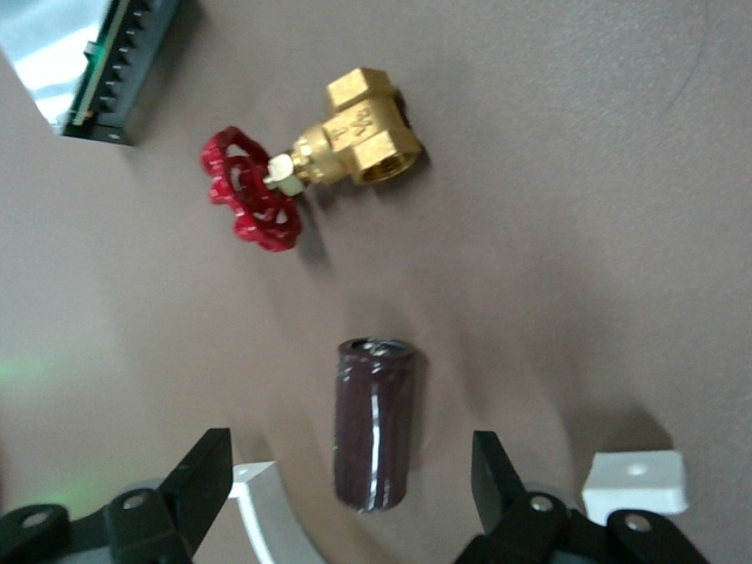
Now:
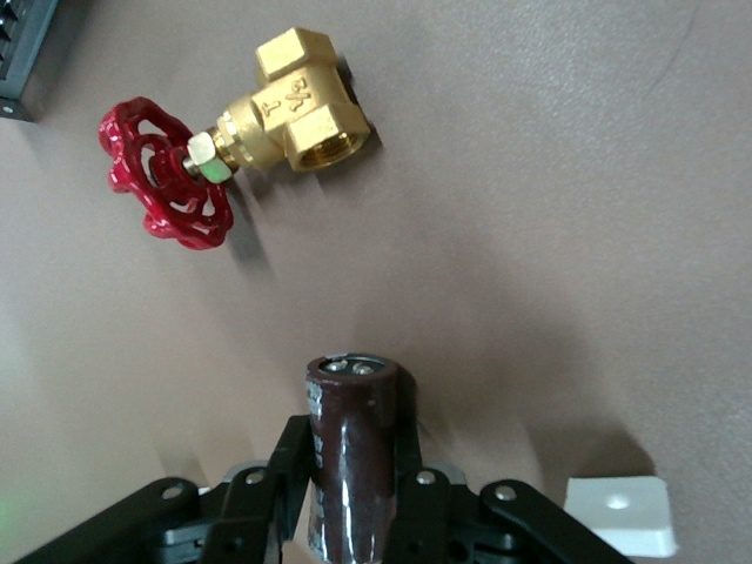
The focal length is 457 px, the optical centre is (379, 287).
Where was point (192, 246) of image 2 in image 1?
[269, 248]
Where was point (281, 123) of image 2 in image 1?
[347, 146]
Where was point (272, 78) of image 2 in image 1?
[339, 108]
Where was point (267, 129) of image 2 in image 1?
[335, 151]
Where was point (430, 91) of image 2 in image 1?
[473, 115]
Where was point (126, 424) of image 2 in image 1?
[203, 405]
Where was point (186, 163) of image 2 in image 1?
[265, 180]
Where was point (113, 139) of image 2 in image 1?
[214, 161]
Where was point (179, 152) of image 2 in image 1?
[259, 170]
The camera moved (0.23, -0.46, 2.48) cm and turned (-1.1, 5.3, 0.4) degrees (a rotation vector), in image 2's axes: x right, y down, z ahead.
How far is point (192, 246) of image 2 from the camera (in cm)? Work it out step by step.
In image 1: (269, 248)
Lens distortion: small
Corrected for the turn = (269, 248) rotated by (1.1, -5.3, -0.4) degrees = (223, 239)
Parallax in x = 223 − 192 = 31 px
Pixels from centre = 223 − 379 = -156 px
Depth = (focal length × move right − pixels from centre × move ahead) / parallax = (457 × 0.23 − (-156) × 2.48) / 31 = (105.11 − (-386.88)) / 31 = 491.99 / 31 = 15.9 cm
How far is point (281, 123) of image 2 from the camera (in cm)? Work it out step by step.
In image 1: (347, 146)
Lens distortion: small
Corrected for the turn = (347, 146) rotated by (1.1, -5.3, -0.4) degrees = (303, 135)
Parallax in x = 303 − 281 = 22 px
Pixels from centre = 303 − 379 = -76 px
Depth = (focal length × move right − pixels from centre × move ahead) / parallax = (457 × 0.23 − (-76) × 2.48) / 22 = (105.11 − (-188.48)) / 22 = 293.59 / 22 = 13.3 cm
